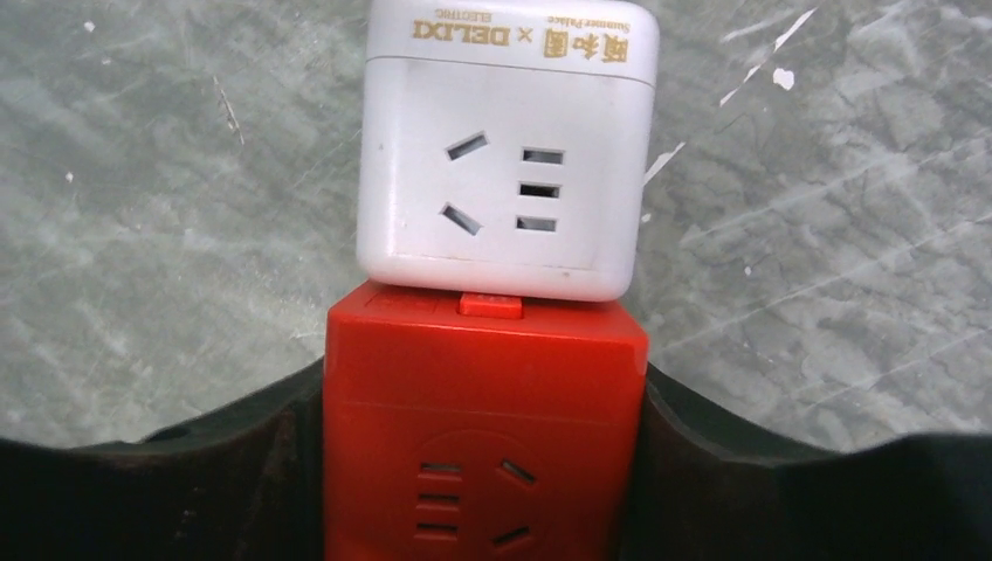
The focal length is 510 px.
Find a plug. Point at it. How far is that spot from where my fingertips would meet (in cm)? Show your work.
Where the fingertips would meet: at (485, 342), depth ≈ 14.9 cm
Plug: at (511, 81), depth ≈ 9.3 cm
Ahead = object depth - fingertip depth = 9.3 - 14.9 = -5.6 cm
Right of the fingertips ≈ 0.7 cm
Down from the fingertips ≈ -5.5 cm
Distance = √(ahead² + right² + down²) = √((-5.6)² + 0.7² + (-5.5)²) = 7.9 cm
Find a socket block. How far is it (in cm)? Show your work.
Location: (483, 386)
Edge pixels: (324, 421), (638, 421)
Size in the image = 638 - 324 = 314 px
True size ≈ 5.7 cm
Depth = focal length × true size / size in the image = 510 × 5.7 / 314 = 9.3 cm
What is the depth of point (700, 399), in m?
0.094
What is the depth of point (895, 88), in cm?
15.8
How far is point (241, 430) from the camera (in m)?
0.074
